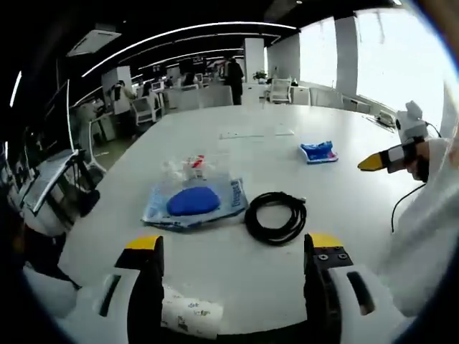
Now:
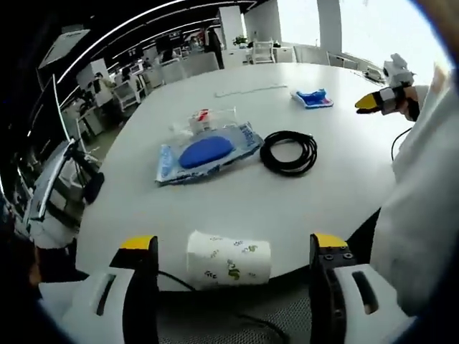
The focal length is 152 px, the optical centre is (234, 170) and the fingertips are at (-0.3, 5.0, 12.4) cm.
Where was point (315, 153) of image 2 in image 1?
[303, 221]
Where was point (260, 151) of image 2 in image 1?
[245, 213]
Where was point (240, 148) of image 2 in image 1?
[225, 208]
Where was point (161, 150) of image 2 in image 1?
[152, 189]
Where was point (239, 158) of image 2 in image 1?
[222, 218]
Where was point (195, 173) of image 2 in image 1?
[177, 223]
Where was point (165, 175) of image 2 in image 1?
[151, 216]
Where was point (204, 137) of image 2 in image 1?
[195, 185]
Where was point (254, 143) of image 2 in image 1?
[240, 205]
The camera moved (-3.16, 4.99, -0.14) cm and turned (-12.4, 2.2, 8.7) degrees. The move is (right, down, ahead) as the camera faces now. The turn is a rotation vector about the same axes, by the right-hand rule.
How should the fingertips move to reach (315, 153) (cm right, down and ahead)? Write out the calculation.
Same point in image 1: (303, 221)
Lens distortion: too large to triangulate
Depth by eye ~ 25.7 cm
Right of the camera ~ 15.3 cm
Down from the camera ~ -3.2 cm
From the fingertips = (right, down, depth) - fingertips = (15.3, -3.2, 25.7) - (-0.3, 5.0, 12.4) = (15.6, -8.2, 13.3) cm
If I closed now, would that point be between the fingertips? no
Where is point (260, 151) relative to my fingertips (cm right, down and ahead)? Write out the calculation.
Same point in image 1: (245, 213)
Lens distortion: too large to triangulate
Depth by eye ~ 28.0 cm
Right of the camera ~ 5.0 cm
Down from the camera ~ -3.6 cm
From the fingertips = (right, down, depth) - fingertips = (5.0, -3.6, 28.0) - (-0.3, 5.0, 12.4) = (5.3, -8.6, 15.6) cm
If I closed now, would that point be between the fingertips? no
